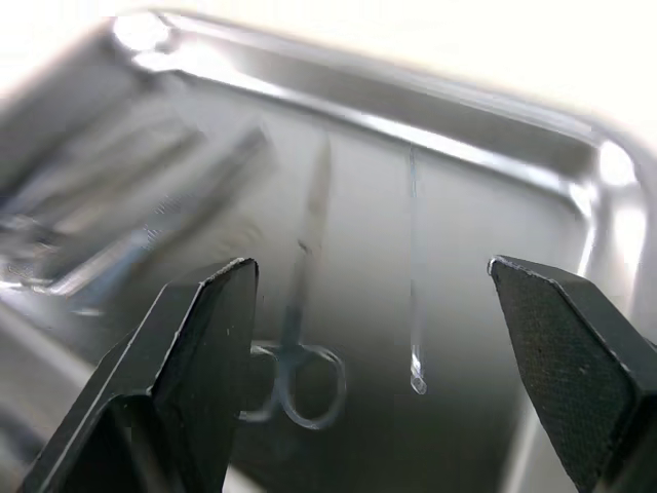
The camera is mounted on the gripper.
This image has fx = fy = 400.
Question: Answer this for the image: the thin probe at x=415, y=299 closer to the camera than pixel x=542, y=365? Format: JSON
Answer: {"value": false}

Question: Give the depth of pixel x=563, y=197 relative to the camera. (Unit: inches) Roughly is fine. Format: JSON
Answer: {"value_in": 7}

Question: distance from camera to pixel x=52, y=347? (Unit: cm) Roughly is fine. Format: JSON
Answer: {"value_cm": 15}

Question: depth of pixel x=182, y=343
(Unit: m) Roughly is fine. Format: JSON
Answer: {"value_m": 0.06}

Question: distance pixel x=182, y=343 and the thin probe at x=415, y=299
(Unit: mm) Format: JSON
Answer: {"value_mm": 104}

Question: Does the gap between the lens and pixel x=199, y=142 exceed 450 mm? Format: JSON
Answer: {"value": false}

